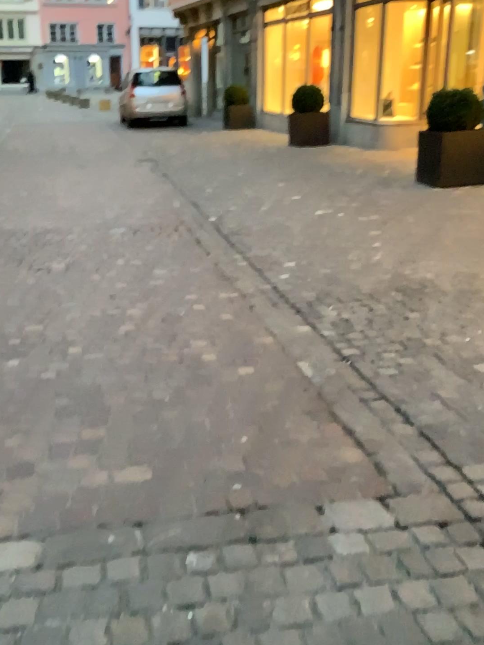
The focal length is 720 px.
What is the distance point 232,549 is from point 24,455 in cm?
91

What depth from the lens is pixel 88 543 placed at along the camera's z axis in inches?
80.2

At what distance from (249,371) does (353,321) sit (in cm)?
92

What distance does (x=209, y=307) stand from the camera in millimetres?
4151

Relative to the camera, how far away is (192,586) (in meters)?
1.88

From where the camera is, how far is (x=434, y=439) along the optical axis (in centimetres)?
268

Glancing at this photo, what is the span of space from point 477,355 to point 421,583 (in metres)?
1.73

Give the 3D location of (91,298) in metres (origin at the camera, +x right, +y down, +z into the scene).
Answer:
(-0.91, -0.15, 4.33)

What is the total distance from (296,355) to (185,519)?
1.45 metres

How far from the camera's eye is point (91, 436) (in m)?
2.66

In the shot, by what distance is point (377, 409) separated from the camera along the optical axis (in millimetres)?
2925

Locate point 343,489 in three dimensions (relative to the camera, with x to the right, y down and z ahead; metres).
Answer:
(0.33, 0.54, 2.34)

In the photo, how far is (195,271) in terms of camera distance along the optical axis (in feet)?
16.2

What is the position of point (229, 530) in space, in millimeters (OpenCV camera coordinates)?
(-37, 605, 2108)

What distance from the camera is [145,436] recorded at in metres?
2.66

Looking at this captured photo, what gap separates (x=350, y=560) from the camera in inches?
78.7
